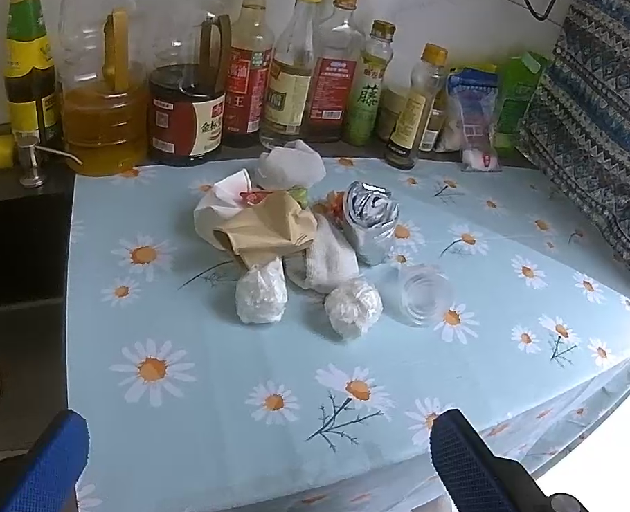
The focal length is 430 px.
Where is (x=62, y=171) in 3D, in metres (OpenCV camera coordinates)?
(-0.326, -0.120, 0.485)

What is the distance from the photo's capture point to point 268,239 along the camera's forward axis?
367 mm

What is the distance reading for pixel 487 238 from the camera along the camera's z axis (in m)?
0.578

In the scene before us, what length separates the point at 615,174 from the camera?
2.134ft

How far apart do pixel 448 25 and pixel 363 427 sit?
25.44 inches

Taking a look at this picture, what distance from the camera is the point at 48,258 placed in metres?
0.504

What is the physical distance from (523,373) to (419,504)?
38.8 cm

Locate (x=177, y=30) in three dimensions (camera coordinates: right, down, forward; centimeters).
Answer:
(-15.5, -27.7, 44.6)

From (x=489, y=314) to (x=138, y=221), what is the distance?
0.414 metres

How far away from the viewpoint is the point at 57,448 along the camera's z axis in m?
0.082

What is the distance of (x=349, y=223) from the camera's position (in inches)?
16.18

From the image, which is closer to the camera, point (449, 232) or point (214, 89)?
point (214, 89)

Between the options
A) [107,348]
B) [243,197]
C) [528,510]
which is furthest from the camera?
[243,197]

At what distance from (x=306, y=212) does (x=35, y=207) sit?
0.349 metres

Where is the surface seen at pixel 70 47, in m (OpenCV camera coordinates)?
(-0.279, -0.259, 0.406)

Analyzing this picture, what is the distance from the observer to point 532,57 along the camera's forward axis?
0.676 meters

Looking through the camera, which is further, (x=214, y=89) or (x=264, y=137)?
(x=264, y=137)

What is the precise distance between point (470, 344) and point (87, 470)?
378 millimetres

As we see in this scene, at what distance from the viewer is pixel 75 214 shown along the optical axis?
0.433 meters

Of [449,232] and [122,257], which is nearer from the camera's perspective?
[122,257]

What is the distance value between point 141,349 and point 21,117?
0.354 metres

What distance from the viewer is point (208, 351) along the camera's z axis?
350 mm

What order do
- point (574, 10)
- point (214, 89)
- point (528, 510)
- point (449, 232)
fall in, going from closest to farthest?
point (528, 510) → point (214, 89) → point (449, 232) → point (574, 10)
